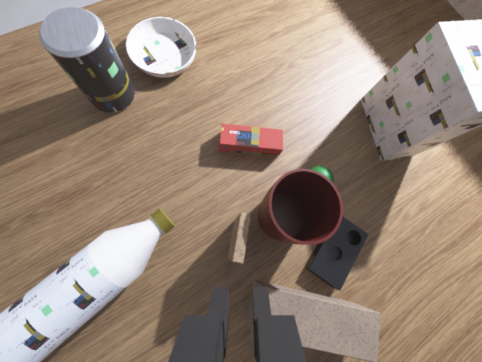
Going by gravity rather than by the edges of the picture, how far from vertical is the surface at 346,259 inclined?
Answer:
89 deg
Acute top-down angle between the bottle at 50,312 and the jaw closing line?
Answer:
42 deg
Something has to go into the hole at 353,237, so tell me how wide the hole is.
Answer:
0.02 m
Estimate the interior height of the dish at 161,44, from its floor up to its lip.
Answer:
0.02 m
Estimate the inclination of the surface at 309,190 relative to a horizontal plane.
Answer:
87 deg
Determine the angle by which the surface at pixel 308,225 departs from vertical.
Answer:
5 deg
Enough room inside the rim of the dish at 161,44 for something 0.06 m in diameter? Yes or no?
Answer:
yes
